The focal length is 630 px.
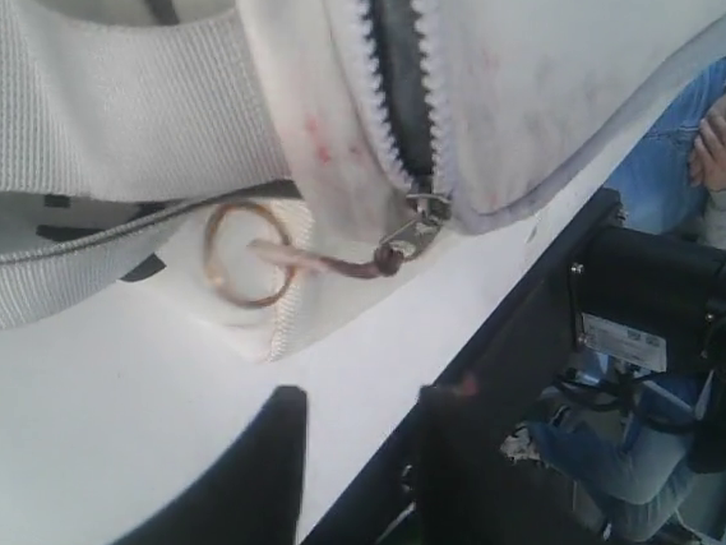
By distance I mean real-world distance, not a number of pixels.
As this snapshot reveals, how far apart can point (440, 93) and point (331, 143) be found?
0.081 feet

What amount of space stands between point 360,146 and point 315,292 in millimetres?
112

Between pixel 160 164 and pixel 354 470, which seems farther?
pixel 354 470

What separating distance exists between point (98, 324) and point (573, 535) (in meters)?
0.167

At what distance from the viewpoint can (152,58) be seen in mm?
125

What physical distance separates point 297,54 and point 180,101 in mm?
28

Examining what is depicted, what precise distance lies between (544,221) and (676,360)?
5.72 inches

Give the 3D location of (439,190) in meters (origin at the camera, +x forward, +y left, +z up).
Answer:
(0.140, -0.017, 0.018)

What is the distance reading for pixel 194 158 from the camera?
0.136 meters

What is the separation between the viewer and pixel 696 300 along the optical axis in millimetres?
421

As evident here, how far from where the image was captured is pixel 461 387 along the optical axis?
0.394m

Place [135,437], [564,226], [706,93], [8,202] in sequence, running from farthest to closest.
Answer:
[706,93] > [564,226] > [135,437] > [8,202]

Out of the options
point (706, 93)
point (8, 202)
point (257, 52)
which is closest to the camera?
point (257, 52)

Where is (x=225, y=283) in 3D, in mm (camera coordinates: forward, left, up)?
(213, 47, -4)

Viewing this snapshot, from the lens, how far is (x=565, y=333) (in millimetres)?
494

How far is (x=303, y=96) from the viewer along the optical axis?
0.403 ft

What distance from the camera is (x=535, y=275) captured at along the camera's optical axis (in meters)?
0.433

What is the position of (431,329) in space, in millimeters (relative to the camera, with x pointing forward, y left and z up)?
(351, -39, -32)

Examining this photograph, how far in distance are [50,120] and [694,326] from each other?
415mm

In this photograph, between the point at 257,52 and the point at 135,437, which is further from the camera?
the point at 135,437

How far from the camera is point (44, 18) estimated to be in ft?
0.397

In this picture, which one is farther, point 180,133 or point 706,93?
point 706,93

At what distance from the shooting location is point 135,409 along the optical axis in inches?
8.59
